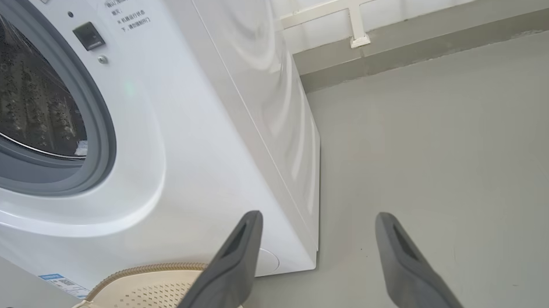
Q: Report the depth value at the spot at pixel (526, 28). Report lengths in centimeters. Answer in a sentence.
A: The spot at pixel (526, 28) has a depth from the camera of 79.2 cm.
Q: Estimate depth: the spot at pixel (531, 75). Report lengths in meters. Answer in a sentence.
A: Looking through the camera, the spot at pixel (531, 75) is about 0.651 m away.
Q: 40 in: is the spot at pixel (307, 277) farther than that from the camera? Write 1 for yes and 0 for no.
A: 0
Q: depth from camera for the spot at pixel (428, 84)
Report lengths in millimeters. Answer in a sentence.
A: Along the camera's viewing axis, the spot at pixel (428, 84) is 802 mm out.
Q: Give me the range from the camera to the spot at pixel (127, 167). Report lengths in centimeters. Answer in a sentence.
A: From the lens, the spot at pixel (127, 167) is about 38.9 cm away.
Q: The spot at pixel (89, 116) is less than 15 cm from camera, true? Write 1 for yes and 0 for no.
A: 0
